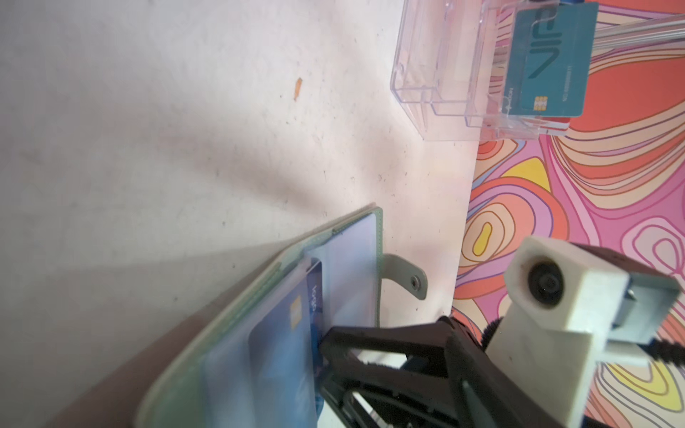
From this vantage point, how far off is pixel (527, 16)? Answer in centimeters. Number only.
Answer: 20.0
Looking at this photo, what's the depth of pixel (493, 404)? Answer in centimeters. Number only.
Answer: 6.6
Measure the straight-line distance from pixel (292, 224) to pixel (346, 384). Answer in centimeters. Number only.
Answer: 8.7
